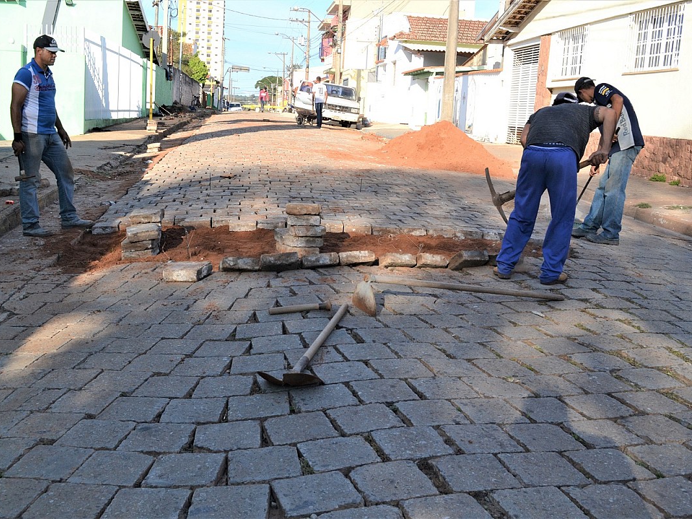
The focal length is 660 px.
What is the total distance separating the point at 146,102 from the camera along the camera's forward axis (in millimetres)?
28911

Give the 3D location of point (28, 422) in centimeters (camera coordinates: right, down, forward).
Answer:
(-130, 67, 270)

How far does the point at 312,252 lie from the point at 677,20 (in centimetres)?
1107

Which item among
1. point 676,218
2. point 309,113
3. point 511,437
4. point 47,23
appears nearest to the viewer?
point 511,437

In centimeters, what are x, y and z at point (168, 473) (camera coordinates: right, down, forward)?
(-63, 75, 233)

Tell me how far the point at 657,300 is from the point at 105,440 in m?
3.83

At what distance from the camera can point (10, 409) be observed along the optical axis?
111 inches

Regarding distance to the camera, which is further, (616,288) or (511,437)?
(616,288)

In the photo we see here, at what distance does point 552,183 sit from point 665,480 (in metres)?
2.81

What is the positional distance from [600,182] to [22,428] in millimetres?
6263

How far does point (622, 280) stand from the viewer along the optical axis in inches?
205

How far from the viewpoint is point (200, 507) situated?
2124mm

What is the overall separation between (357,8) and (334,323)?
188 feet

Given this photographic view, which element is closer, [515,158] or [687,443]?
[687,443]

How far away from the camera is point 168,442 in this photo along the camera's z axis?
2.54 meters

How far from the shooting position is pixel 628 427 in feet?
9.09

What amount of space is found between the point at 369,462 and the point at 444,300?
216cm

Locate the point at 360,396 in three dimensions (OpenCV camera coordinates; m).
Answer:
(0.06, 0.60, 2.94)

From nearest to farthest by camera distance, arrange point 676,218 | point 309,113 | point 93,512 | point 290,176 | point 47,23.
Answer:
point 93,512, point 676,218, point 290,176, point 47,23, point 309,113

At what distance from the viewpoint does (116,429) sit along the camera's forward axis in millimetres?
2647

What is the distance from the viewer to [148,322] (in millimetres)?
3887

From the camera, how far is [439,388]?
3042 millimetres

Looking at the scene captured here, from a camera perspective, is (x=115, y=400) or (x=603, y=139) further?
(x=603, y=139)
